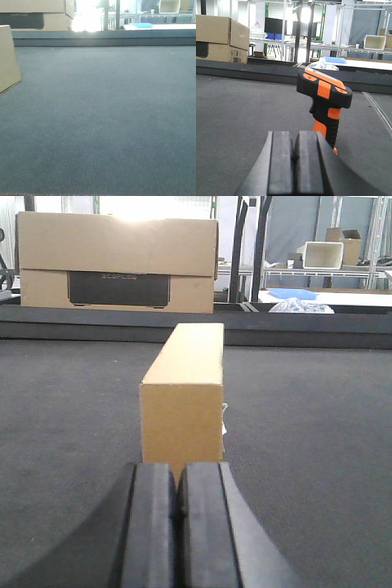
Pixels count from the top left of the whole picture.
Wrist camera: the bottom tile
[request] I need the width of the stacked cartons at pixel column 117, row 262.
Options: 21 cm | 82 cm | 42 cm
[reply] 21 cm
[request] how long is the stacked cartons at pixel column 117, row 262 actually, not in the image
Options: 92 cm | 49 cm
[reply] 49 cm
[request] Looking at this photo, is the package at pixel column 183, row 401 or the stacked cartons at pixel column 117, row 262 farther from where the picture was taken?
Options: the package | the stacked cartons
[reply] the stacked cartons
